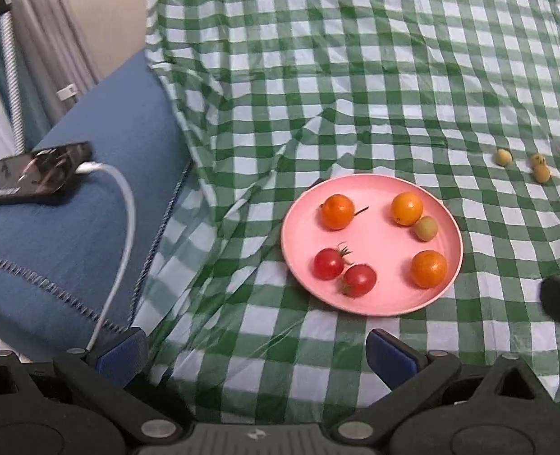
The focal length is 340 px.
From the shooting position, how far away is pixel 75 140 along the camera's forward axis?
1.078ft

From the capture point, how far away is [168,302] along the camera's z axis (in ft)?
1.026

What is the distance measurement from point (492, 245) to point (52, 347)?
0.464 metres

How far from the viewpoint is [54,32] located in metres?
0.660

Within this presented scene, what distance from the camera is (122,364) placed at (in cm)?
10.4

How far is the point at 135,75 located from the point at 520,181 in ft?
1.980

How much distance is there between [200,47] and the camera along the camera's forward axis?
0.531m

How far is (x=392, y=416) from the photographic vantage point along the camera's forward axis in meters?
0.062

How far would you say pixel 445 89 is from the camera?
1.702 feet

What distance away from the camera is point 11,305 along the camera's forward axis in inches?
7.54

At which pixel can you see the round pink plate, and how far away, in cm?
[372, 296], 32.5 cm

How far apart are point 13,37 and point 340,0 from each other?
0.713 m

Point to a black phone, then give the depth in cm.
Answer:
(36, 173), 26.3 cm

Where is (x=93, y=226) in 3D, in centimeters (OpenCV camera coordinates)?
(-16.6, -0.3, 26.7)

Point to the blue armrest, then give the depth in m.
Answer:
(79,237), 0.253 m

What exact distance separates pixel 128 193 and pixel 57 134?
0.201m

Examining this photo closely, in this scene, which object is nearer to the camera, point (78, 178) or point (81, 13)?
point (78, 178)

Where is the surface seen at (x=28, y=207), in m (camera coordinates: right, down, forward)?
(-0.232, -0.023, 0.247)

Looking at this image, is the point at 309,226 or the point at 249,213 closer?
the point at 309,226
